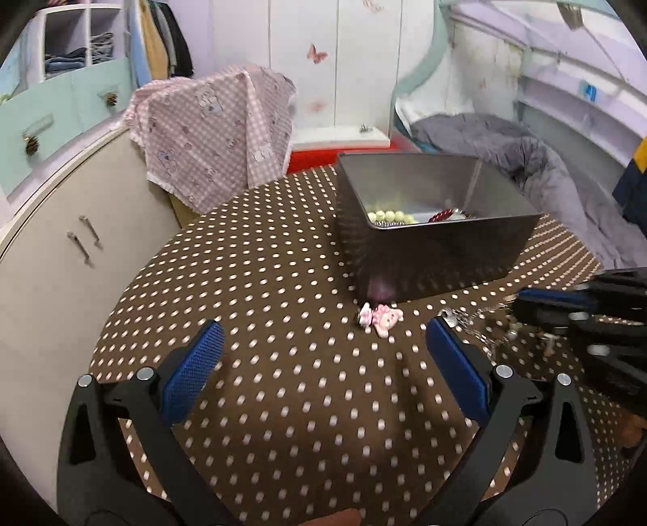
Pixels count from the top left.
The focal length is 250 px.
What's the pink charm at (385, 317)'s width in inches?
0.7 inches.
From where this photo was taken, how far away is the dark box at (409, 261) in inches?
5.3 inches.
What's the range from the camera to the pink charm at (385, 317) in inches?
5.9 inches.
